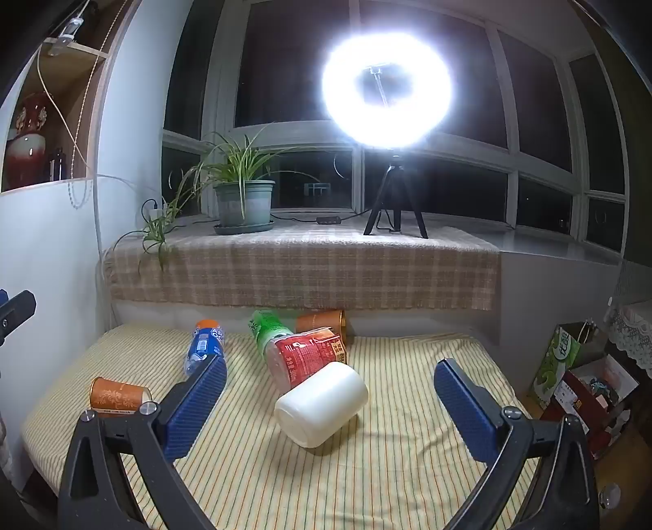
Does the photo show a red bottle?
Yep.

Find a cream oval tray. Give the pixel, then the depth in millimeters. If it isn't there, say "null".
null

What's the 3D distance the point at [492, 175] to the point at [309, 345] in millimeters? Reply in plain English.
Roughly 1399 millimeters.

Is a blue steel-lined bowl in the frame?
Nope.

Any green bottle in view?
Yep.

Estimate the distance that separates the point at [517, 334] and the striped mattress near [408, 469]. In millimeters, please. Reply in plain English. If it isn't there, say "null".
I get 504 millimeters.

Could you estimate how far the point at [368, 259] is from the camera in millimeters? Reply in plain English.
That's 450 millimeters.

